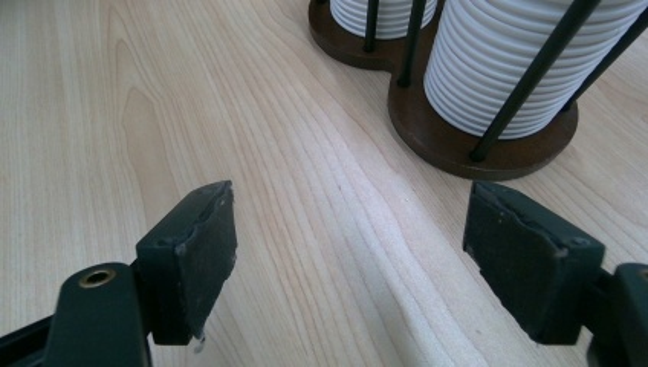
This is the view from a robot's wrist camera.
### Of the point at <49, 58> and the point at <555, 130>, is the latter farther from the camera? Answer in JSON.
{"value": false}

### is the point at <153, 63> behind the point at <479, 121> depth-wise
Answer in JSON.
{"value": true}

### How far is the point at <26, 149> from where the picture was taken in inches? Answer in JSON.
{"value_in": 8.4}

